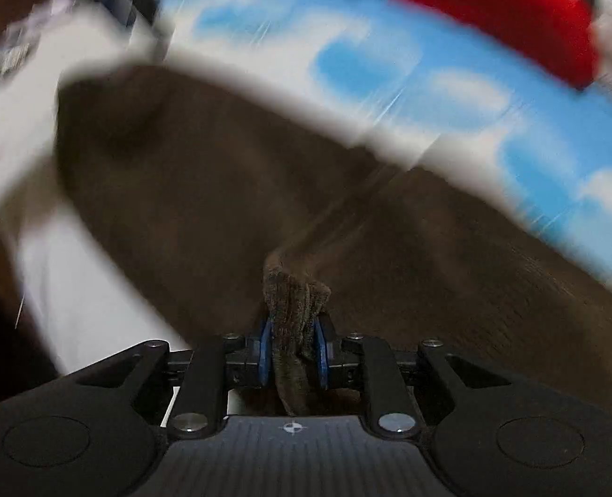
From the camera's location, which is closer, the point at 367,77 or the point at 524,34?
the point at 367,77

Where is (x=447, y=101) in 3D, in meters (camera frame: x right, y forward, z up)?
(0.229, 0.490, 0.234)

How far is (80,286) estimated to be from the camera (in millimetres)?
237

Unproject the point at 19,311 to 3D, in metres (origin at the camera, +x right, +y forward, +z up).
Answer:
(-0.236, 0.213, -0.055)

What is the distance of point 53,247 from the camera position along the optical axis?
252 mm

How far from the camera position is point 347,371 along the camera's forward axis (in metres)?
0.09

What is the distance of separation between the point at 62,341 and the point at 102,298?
4.9 cm

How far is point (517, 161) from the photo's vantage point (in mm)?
422

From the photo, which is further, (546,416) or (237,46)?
(237,46)

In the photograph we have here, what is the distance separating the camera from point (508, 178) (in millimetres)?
392

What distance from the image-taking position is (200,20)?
0.59 meters

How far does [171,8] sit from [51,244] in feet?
2.28

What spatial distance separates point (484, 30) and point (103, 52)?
34.63 inches

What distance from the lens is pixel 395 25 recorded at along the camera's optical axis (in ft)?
2.30

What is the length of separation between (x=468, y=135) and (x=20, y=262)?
554 mm

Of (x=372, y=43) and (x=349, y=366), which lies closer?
(x=349, y=366)

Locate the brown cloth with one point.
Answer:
[213,186]

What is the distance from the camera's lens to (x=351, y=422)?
5.9 cm

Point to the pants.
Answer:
(296, 298)
